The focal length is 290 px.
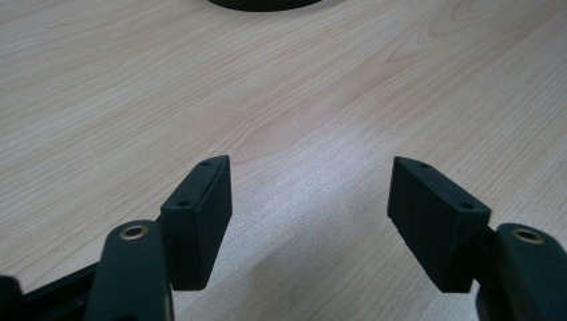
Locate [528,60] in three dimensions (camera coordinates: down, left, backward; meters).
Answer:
(-0.066, -0.161, -0.190)

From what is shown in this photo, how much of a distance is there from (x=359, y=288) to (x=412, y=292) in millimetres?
21

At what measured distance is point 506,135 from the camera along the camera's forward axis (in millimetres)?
154

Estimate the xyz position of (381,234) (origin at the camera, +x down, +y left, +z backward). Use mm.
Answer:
(32, -43, -126)

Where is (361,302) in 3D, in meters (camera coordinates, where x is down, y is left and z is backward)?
(0.055, -0.030, -0.111)

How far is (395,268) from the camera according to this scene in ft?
0.387

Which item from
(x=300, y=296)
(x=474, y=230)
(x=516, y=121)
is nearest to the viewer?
(x=474, y=230)

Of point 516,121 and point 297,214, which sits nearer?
point 297,214

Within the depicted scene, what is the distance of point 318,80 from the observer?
0.617 feet

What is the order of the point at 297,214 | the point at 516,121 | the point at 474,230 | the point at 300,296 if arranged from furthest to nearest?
the point at 516,121, the point at 297,214, the point at 300,296, the point at 474,230

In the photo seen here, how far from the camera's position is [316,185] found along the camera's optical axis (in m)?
0.142

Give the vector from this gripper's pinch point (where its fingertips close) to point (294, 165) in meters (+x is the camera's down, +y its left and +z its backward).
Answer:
(-0.005, 0.004, -0.036)

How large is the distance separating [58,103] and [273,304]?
18.6cm

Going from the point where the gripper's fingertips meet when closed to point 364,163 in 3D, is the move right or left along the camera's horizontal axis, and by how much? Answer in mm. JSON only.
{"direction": "right", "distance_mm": 32}

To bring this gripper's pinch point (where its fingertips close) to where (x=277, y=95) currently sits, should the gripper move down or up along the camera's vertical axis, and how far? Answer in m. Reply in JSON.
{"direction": "up", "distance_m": 0.048}

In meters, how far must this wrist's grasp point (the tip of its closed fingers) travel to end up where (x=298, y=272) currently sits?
0.039

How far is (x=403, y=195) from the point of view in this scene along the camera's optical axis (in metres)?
0.093

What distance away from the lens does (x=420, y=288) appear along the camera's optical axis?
113 mm

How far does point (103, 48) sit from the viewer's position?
22.3 cm

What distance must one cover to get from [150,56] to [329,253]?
188 millimetres

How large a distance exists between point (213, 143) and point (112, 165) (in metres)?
0.054

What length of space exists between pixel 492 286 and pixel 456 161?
9.7cm

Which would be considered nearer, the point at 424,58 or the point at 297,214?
the point at 297,214

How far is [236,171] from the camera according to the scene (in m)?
0.149

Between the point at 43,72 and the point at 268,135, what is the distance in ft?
0.583

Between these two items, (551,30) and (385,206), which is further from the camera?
(551,30)

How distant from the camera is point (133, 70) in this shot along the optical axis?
0.204 meters
